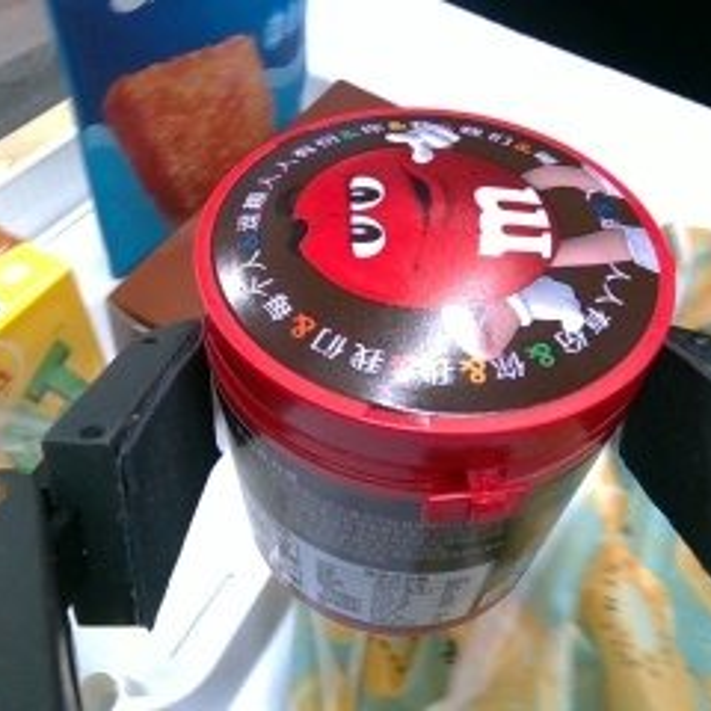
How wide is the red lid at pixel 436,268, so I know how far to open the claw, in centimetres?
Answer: ~5.5 cm
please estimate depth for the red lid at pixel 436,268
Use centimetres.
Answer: ~7.7 cm
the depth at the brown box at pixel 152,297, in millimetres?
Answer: ~242 mm
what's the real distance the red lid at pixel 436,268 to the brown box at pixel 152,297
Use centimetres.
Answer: ~18.6 cm
